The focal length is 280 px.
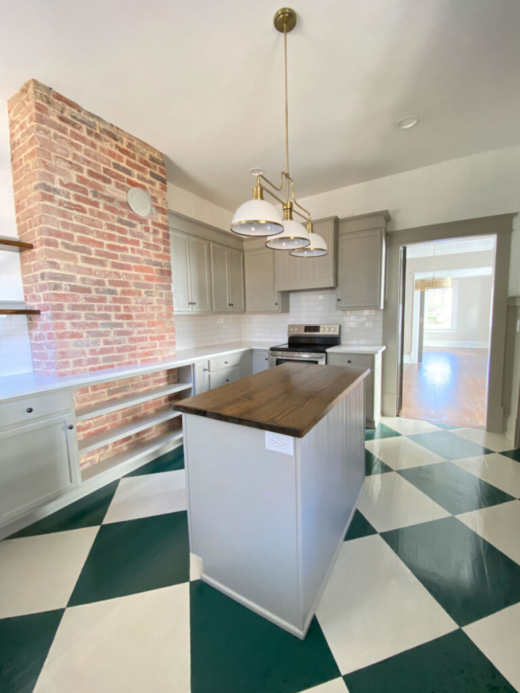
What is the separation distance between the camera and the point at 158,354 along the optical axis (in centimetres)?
286

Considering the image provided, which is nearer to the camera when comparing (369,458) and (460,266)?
(369,458)

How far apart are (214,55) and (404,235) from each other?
259cm

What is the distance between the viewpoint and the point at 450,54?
1783mm

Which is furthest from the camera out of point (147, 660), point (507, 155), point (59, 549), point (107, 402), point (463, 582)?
point (507, 155)

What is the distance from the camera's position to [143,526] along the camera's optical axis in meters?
1.84

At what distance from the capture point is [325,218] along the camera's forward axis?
11.2 ft

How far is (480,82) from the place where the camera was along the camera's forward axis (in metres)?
2.00

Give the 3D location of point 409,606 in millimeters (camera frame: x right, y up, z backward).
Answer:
(683, -1186, -1294)

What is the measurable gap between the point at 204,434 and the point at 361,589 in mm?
1085

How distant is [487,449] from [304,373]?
213 cm

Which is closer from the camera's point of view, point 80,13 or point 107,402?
point 80,13

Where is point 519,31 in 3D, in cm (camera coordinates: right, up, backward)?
(151, 183, -165)

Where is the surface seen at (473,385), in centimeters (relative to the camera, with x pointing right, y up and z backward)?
(368, -67, -489)

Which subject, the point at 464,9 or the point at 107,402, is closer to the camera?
the point at 464,9

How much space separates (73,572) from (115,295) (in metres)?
1.92

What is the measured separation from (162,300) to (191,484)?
1.97m

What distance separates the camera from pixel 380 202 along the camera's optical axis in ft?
11.4

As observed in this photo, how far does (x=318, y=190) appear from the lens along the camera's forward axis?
374cm

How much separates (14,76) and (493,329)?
4586 millimetres

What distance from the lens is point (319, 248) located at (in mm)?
1974

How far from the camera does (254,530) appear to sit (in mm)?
1247

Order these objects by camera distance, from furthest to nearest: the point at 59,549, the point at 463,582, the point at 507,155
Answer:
1. the point at 507,155
2. the point at 59,549
3. the point at 463,582
